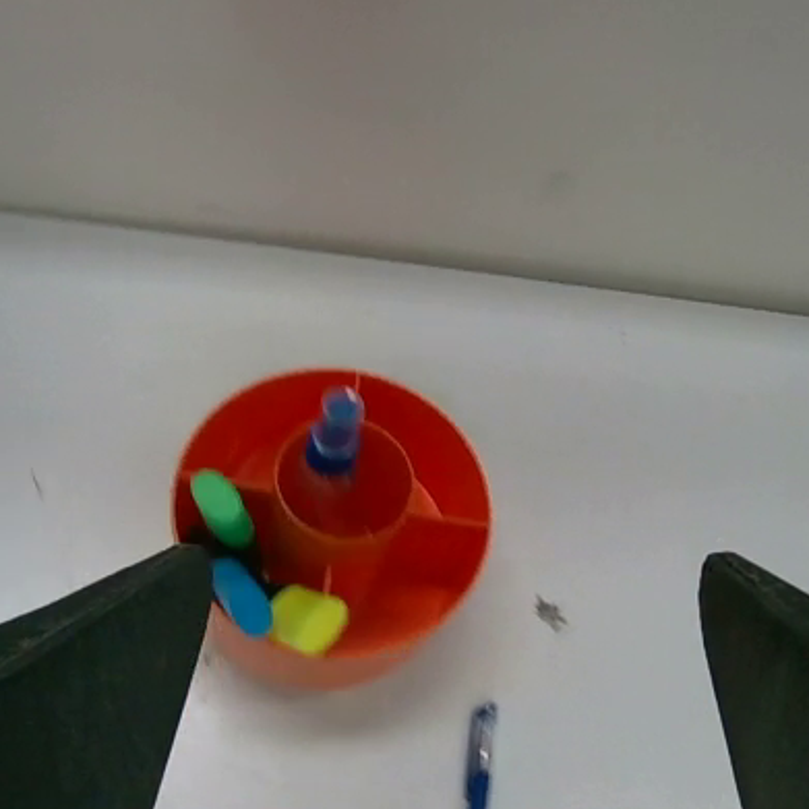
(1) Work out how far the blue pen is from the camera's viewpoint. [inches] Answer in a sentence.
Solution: The blue pen sits about 17.5 inches away.
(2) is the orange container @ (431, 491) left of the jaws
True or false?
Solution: true
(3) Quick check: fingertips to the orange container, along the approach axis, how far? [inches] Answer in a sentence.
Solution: I'd say 7.3 inches.
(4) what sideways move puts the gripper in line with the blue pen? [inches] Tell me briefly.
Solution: Should be 0.3 inches right.
